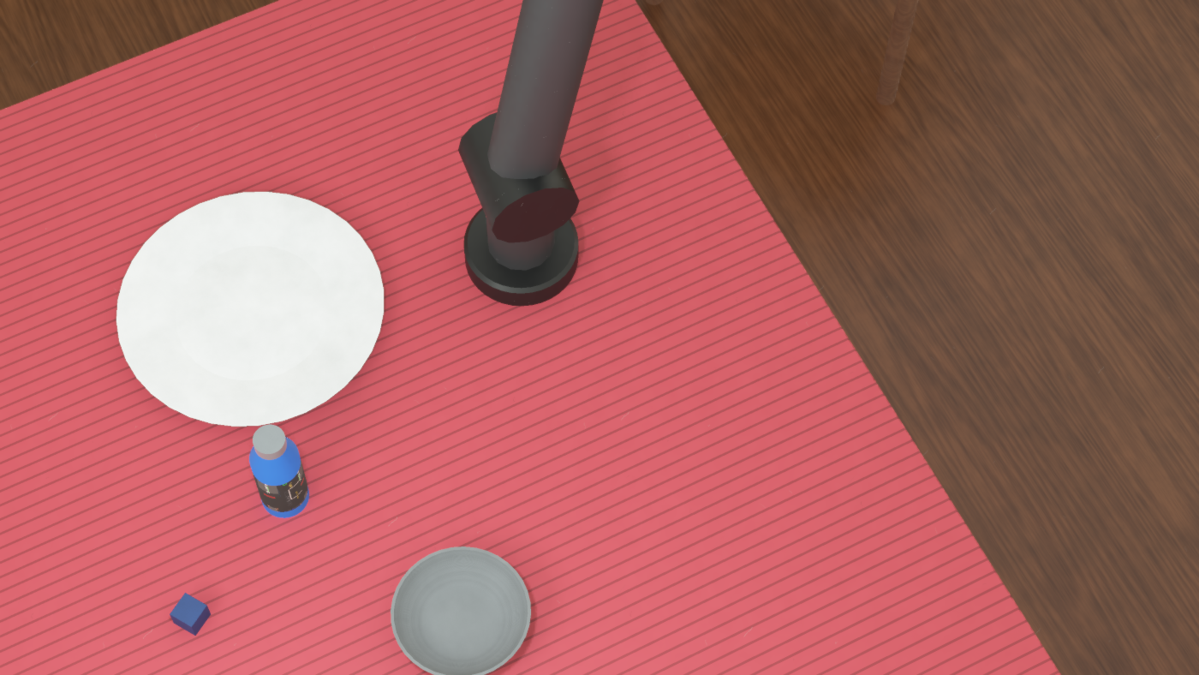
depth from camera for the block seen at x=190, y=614 Approx. 2.04m.
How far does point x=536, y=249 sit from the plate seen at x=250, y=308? Approx. 0.30m.
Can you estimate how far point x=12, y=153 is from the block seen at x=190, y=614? Approx. 0.57m.
